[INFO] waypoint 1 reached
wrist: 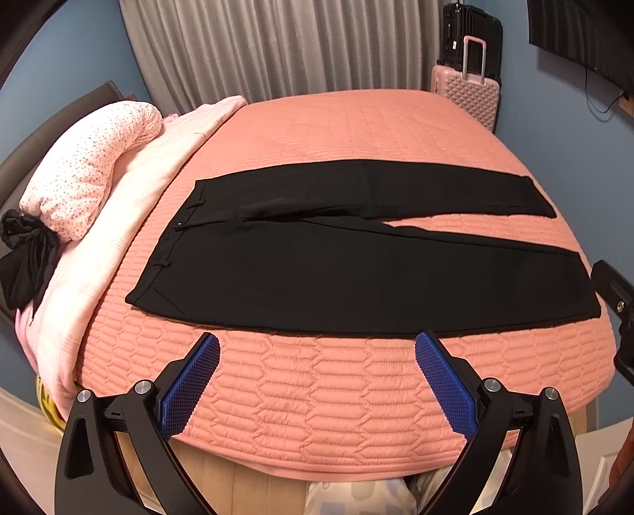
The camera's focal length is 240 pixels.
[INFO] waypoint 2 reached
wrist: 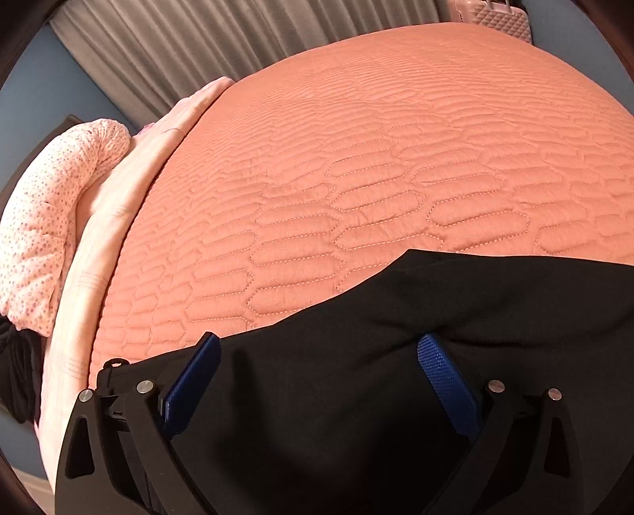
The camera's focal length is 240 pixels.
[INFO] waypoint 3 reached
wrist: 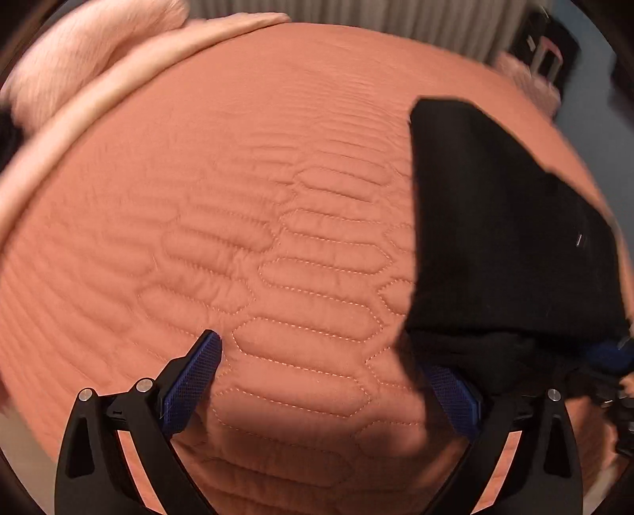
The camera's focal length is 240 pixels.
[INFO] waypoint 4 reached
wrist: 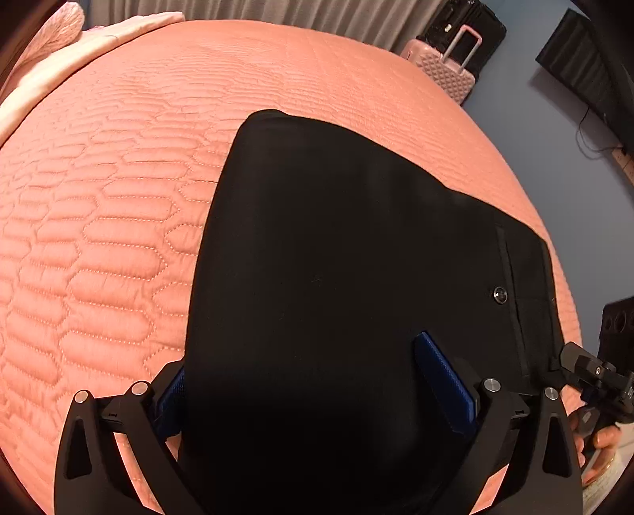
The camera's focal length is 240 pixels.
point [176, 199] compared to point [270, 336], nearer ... Point [270, 336].
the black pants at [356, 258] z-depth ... 14 cm.
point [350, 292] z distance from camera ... 13 cm.
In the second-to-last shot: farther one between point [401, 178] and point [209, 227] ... Point [401, 178].
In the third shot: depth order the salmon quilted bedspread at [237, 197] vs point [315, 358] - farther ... The salmon quilted bedspread at [237, 197].
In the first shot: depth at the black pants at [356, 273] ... 36 cm.
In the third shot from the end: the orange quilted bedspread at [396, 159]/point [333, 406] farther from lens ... The orange quilted bedspread at [396, 159].
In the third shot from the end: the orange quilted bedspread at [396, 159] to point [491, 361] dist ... 16 cm.
